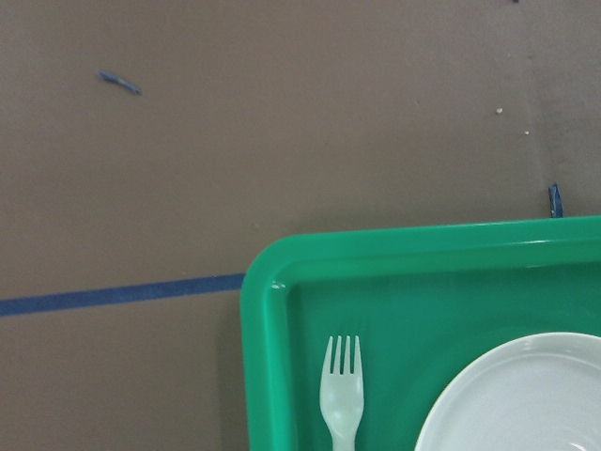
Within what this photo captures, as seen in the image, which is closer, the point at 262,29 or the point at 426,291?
the point at 426,291

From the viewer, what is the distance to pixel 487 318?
10.59 inches

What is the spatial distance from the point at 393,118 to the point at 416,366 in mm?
158

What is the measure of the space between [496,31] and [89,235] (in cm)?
30.4

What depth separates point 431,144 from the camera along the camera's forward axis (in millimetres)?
287

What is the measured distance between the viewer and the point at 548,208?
282 millimetres

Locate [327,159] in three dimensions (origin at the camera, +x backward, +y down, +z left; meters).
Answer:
(-0.284, -0.045, -0.017)

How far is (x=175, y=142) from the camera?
0.931 ft

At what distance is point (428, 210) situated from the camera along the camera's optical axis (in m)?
0.28

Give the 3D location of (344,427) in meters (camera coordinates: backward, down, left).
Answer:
(-0.250, 0.114, -0.025)

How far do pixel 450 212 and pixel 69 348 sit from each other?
250mm

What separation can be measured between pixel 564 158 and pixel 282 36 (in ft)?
0.67

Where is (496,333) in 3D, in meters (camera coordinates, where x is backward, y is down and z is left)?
(-0.268, 0.064, -0.120)

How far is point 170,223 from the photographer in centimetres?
27.6

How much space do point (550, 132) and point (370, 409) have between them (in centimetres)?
21.4

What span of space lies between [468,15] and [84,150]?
0.28m

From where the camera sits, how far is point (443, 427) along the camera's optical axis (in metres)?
0.25

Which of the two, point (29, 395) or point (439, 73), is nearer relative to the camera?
point (29, 395)

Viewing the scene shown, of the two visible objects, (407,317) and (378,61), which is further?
(378,61)

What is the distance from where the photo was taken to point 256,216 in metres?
0.28

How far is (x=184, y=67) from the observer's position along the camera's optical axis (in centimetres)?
29.2
